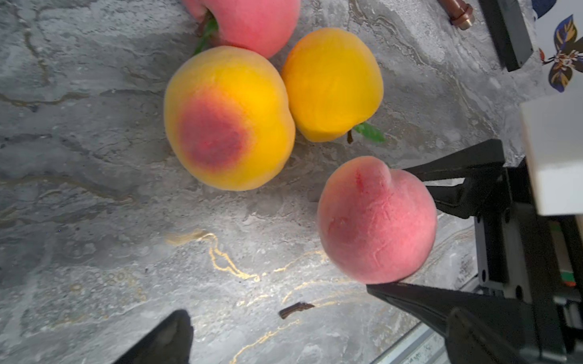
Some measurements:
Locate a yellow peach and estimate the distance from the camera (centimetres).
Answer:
(x=228, y=118), 14.1 cm
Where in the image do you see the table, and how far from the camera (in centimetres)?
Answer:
(x=68, y=196), 17.2 cm
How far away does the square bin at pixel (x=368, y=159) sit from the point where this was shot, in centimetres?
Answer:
No square bin in view, so I can't say.
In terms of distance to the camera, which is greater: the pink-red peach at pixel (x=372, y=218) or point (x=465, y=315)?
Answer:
Farther: the pink-red peach at pixel (x=372, y=218)
